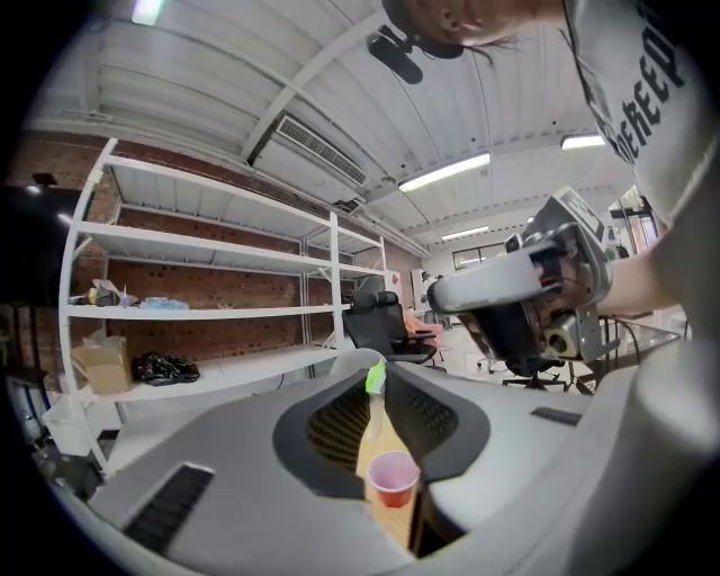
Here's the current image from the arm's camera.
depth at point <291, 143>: 1.4 m
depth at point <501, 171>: 2.0 m
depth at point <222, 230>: 1.4 m
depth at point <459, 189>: 2.7 m
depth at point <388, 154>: 1.9 m
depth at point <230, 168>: 1.3 m
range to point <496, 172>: 2.1 m
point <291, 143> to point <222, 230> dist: 1.1 m
